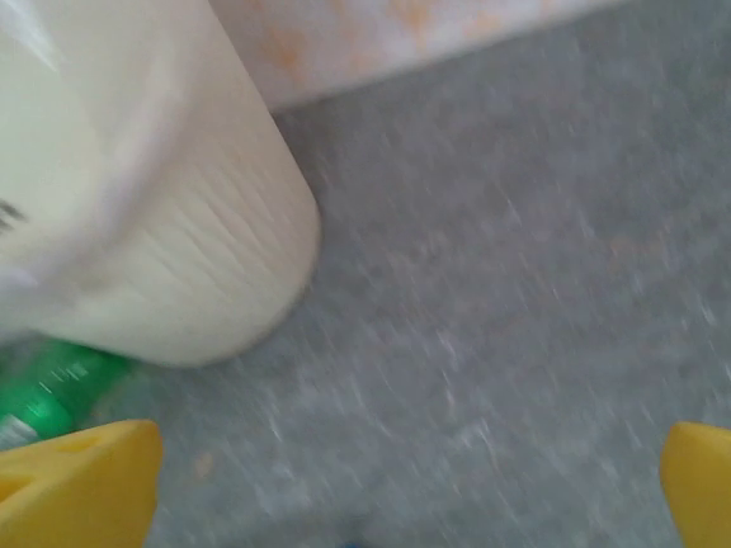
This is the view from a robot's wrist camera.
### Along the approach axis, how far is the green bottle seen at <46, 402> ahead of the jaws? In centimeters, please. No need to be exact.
22

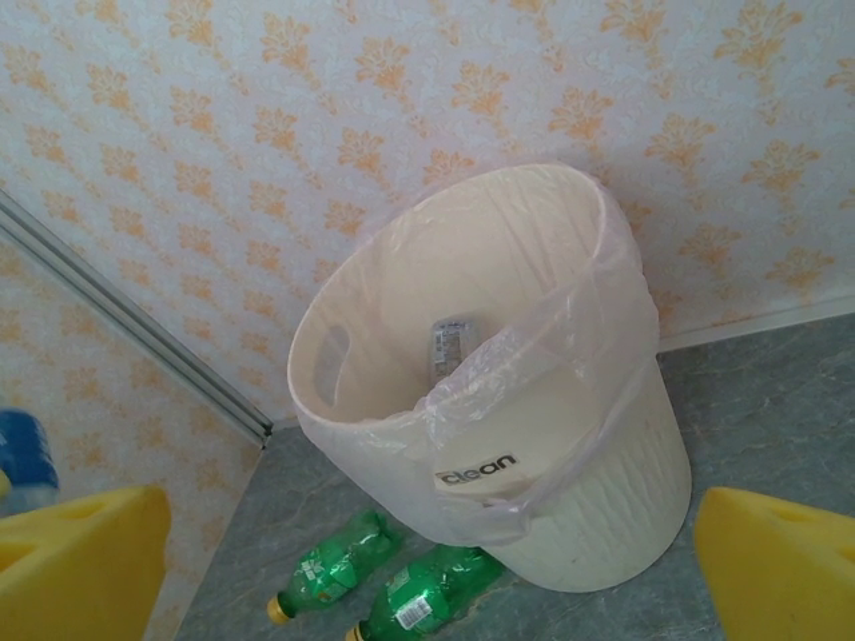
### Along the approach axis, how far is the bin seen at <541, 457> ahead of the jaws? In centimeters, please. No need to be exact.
17

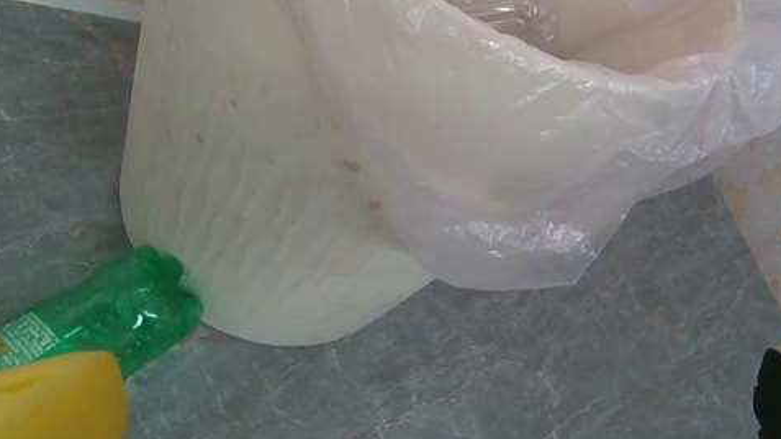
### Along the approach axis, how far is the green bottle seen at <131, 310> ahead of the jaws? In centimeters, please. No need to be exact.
19

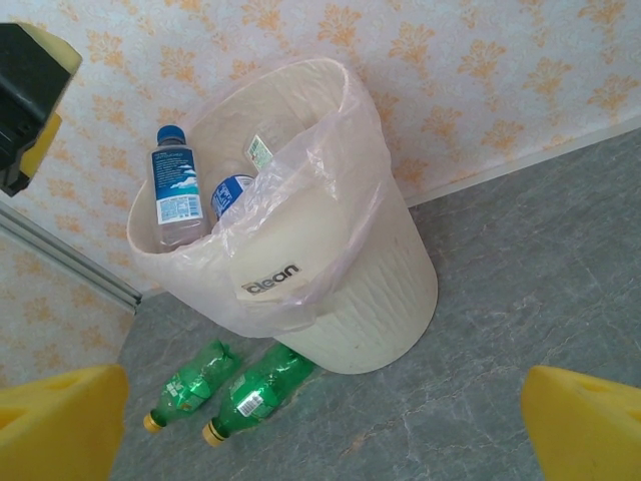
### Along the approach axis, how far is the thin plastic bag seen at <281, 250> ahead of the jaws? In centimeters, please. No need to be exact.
19

